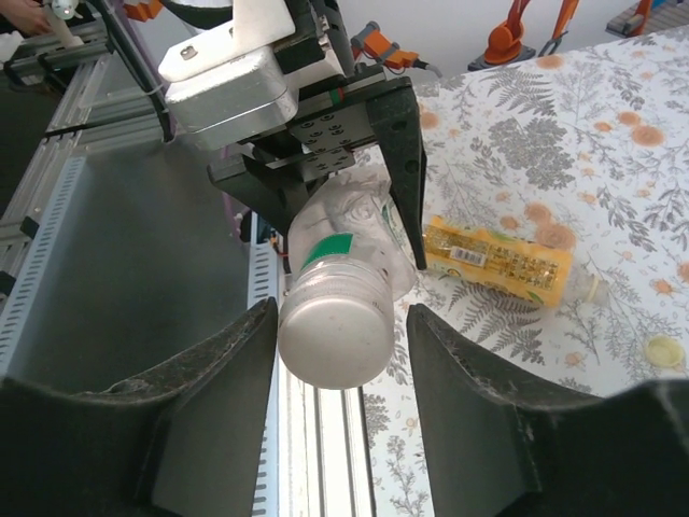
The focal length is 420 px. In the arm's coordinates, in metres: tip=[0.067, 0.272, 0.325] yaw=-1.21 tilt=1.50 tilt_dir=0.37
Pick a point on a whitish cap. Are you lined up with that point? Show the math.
Whitish cap: pixel (333, 343)
Going straight down, the gripper lands at: (341, 311)
Offset right in the picture ≈ -0.002 m
Offset up in the picture ≈ -0.014 m
Picture right, in the arm's axes = (cos(yaw), sin(yaw)) = (cos(-1.21), sin(-1.21)) = (0.353, -0.936)
Picture up, in the arm's axes = (-sin(yaw), cos(yaw)) = (0.936, 0.353)
Move = offset right × picture right + offset up × picture up = -0.002 × (0.353, -0.936) + (-0.014) × (0.936, 0.353) = (-0.014, -0.003) m
Goal = tip + move = (0.067, 0.272) + (-0.014, -0.003) = (0.053, 0.269) m
Distance to move = √((-0.014)² + (-0.003)²) = 0.014 m
Lined up (within 0.02 m)? 0.014 < 0.02, so yes
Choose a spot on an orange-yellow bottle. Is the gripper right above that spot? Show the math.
Orange-yellow bottle: pixel (498, 259)
Going straight down, the gripper lands at: (341, 311)
Offset right in the picture ≈ 0.119 m
Offset up in the picture ≈ 0.187 m
Picture right, in the arm's axes = (cos(yaw), sin(yaw)) = (cos(-1.21), sin(-1.21)) = (0.353, -0.936)
Picture up, in the arm's axes = (-sin(yaw), cos(yaw)) = (0.936, 0.353)
Move = offset right × picture right + offset up × picture up = 0.119 × (0.353, -0.936) + 0.187 × (0.936, 0.353) = (0.217, -0.045) m
Goal = tip + move = (0.067, 0.272) + (0.217, -0.045) = (0.284, 0.227) m
Distance to move = √(0.217² + (-0.045)²) = 0.222 m
Lined up (within 0.02 m)? 0.222 ≥ 0.02, so no
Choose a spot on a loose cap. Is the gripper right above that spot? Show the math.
Loose cap: pixel (663, 349)
Going straight down, the gripper lands at: (341, 311)
Offset right in the picture ≈ 0.266 m
Offset up in the picture ≈ 0.099 m, after correcting for the viewing angle (in raw pixels, the point is below the landing spot)
Picture right, in the arm's axes = (cos(yaw), sin(yaw)) = (cos(-1.21), sin(-1.21)) = (0.353, -0.936)
Picture up, in the arm's axes = (-sin(yaw), cos(yaw)) = (0.936, 0.353)
Move = offset right × picture right + offset up × picture up = 0.266 × (0.353, -0.936) + 0.099 × (0.936, 0.353) = (0.187, -0.214) m
Goal = tip + move = (0.067, 0.272) + (0.187, -0.214) = (0.254, 0.058) m
Distance to move = √(0.187² + (-0.214)²) = 0.284 m
Lined up (within 0.02 m)? 0.284 ≥ 0.02, so no
